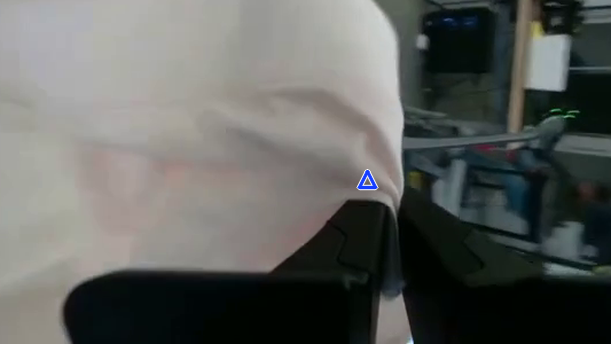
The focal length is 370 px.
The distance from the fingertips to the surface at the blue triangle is 12 mm.
